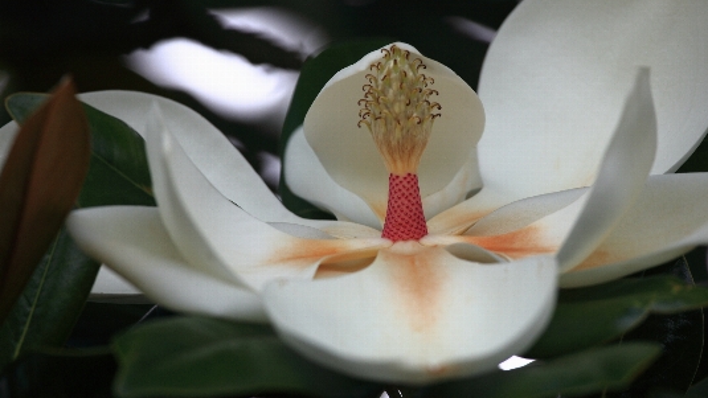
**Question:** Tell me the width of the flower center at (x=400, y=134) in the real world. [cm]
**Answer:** 2.3 cm.

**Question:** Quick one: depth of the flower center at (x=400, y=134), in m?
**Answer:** 0.455 m.

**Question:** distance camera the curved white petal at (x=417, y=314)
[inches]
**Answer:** 13.8 in.

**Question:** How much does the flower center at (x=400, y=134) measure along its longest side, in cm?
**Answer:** 6.3 cm.

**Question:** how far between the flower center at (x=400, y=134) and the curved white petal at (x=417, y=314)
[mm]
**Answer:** 115 mm.

